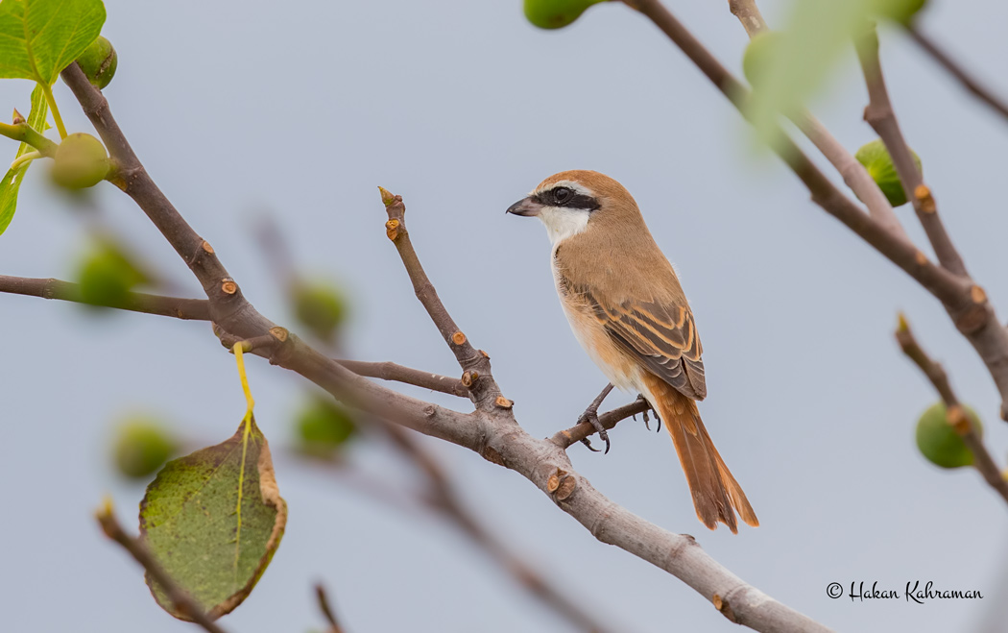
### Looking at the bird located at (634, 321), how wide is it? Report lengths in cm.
About 5.1 cm.

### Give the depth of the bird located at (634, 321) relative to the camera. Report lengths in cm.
About 62.9 cm.

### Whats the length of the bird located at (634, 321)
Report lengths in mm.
About 177 mm.

